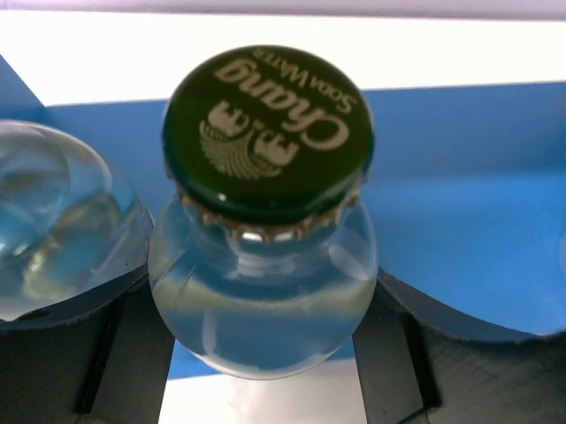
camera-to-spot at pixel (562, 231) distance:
0.24m
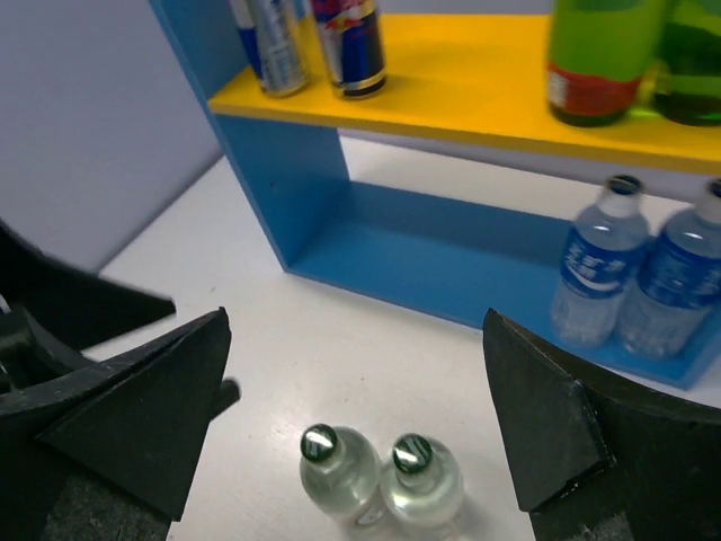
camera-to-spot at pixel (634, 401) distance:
0.07m
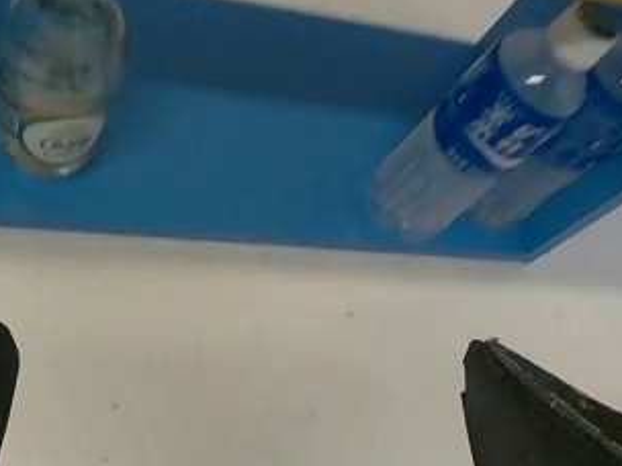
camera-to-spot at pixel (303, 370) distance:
0.51m
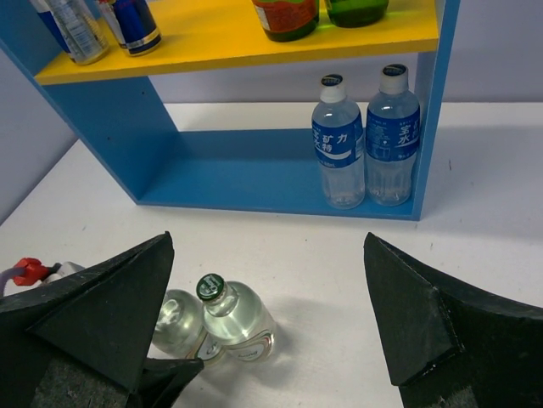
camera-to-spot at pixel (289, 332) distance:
0.43m
